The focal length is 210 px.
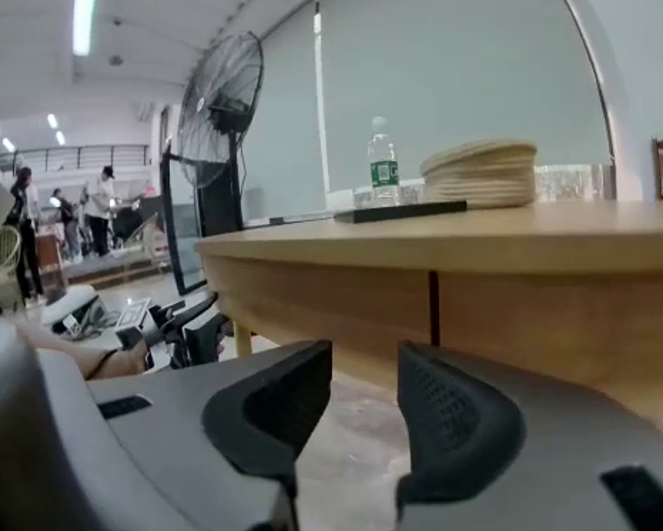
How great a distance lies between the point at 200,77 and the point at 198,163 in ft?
1.568

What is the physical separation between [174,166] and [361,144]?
1488mm

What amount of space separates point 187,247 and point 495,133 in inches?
92.79

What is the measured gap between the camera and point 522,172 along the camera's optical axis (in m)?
0.201

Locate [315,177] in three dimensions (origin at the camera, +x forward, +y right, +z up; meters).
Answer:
(1.675, -0.141, 0.712)

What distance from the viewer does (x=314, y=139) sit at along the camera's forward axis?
1585mm

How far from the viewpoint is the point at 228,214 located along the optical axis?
2008mm

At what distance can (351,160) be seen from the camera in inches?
56.03

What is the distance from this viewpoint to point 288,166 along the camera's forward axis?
1847 millimetres

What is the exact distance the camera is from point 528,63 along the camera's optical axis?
540 mm

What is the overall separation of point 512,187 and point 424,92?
1.241 m

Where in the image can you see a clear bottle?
(385,173)

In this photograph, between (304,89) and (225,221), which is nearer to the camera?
(304,89)

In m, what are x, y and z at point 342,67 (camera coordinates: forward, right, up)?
(1.246, 0.037, 1.502)

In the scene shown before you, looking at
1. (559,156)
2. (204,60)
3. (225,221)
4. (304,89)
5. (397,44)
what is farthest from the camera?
(225,221)

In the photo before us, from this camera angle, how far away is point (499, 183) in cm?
22.0

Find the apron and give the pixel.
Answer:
[586, 326]

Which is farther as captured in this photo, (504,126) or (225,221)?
(225,221)

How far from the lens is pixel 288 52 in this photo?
1.531 meters
